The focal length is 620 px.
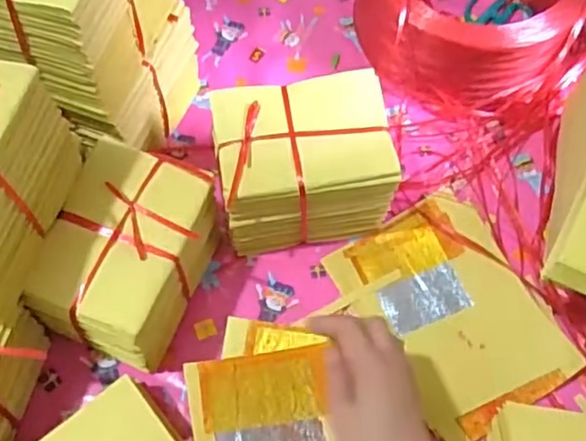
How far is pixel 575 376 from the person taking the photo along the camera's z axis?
61.0 centimetres

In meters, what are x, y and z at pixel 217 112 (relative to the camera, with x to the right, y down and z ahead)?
(-0.072, -0.103, 0.591)

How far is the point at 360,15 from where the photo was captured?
0.777 m

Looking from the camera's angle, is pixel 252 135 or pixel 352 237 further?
pixel 352 237

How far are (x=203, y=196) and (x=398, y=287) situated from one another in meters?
0.235

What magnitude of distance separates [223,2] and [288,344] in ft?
1.604

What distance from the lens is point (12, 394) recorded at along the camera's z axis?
550 mm

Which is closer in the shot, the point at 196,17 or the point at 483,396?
the point at 483,396

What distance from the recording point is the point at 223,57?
785mm

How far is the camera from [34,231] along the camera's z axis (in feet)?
1.650

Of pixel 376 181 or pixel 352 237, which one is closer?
pixel 376 181

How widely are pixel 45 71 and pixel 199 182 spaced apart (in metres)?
0.160

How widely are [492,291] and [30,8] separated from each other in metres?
0.506

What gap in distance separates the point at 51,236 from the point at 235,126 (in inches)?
7.54

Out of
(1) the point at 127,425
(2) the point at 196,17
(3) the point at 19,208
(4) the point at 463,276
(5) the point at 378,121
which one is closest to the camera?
(3) the point at 19,208

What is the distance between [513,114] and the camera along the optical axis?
741mm

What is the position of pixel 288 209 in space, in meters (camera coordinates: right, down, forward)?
(-0.004, -0.010, 0.580)

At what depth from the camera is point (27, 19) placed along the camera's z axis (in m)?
0.487

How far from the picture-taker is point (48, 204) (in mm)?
521

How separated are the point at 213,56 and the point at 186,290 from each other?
32.8 centimetres

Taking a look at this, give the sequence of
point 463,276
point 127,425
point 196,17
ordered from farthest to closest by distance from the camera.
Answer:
point 196,17 → point 463,276 → point 127,425

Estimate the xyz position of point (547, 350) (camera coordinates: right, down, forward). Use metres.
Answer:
(0.255, 0.130, 0.620)

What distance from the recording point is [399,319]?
644 mm
